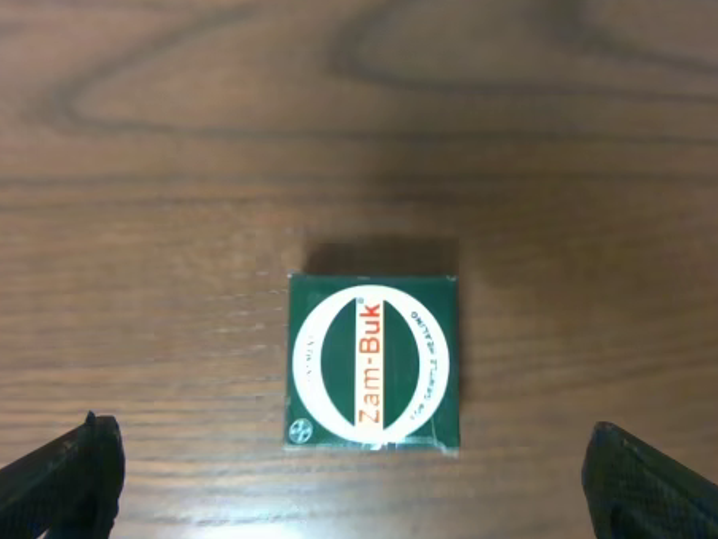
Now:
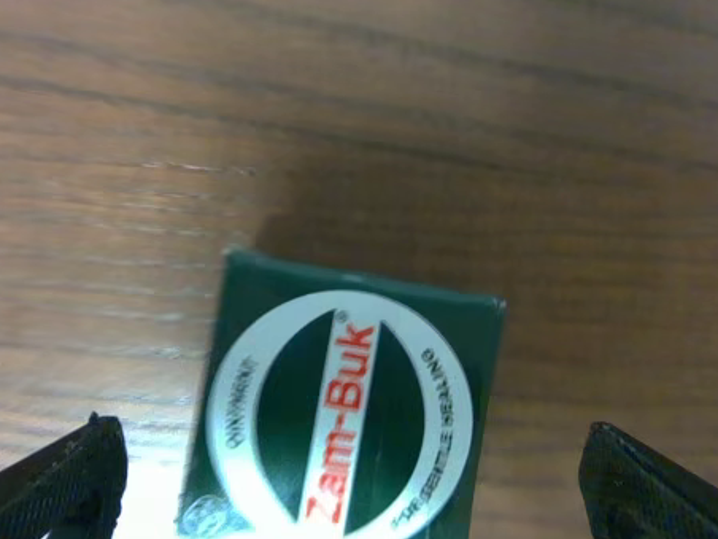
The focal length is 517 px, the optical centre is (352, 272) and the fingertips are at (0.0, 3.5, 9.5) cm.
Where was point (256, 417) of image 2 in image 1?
[320, 367]
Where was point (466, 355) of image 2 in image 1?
[437, 312]
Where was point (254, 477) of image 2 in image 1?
[326, 402]
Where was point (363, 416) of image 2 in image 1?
[382, 356]
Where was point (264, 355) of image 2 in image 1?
[320, 330]
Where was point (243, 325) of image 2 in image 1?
[304, 315]
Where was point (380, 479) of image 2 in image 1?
[398, 392]
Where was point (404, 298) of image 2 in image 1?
[394, 284]
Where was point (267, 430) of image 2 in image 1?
[328, 374]
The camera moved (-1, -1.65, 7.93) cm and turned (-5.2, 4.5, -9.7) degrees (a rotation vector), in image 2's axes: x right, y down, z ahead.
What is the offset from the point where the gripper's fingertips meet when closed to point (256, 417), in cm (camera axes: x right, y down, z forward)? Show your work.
Match in image 1: (320, 367)
Lens distortion: small
Corrected for the turn = (320, 367) rotated by (5.2, -4.5, 9.7) degrees = (268, 310)
Shift in y = 310 − 417 = -107 px
Pixels from centre = 310 − 272 = 38 px
Depth = (focal length × move down − pixels from centre × move ahead) ÷ shift = (517 × (-1.65) − 38 × 7.93) ÷ (-107) = (-853.05 − 301.34) ÷ (-107) = -1154.39 ÷ (-107) = 10.8 cm
Right of the camera = (x − centre x) × depth ÷ focal length = (256 − 352) × 10.8 ÷ 517 = -2.0 cm
Down from the camera = (y − centre y) × depth ÷ focal length = (417 − 272) × 10.8 ÷ 517 = 3.0 cm
Offset = (right, down, depth) − fingertips = (-2.0, 3.0, 10.8) − (0.0, 3.5, 9.5) = (-2.0, -0.5, 1.3) cm
Is that point where the fingertips would close? maybe
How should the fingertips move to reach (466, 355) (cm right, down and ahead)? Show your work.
Match in image 1: (437, 312)
Lens distortion: small
Corrected for the turn = (437, 312) rotated by (5.2, -4.5, 9.7) degrees = (392, 275)
Shift in y = 275 − 355 = -80 px
Pixels from centre = 275 − 272 = 3 px
Depth = (focal length × move down − pixels from centre × move ahead) ÷ shift = (517 × (-1.65) − 3 × 7.93) ÷ (-80) = (-853.05 − 23.79) ÷ (-80) = -876.84 ÷ (-80) = 11.0 cm
Right of the camera = (x − centre x) × depth ÷ focal length = (466 − 352) × 11.0 ÷ 517 = 2.4 cm
Down from the camera = (y − centre y) × depth ÷ focal length = (355 − 272) × 11.0 ÷ 517 = 1.8 cm
Offset = (right, down, depth) − fingertips = (2.4, 1.8, 11.0) − (0.0, 3.5, 9.5) = (2.4, -1.7, 1.5) cm
Is that point where the fingertips would close? no
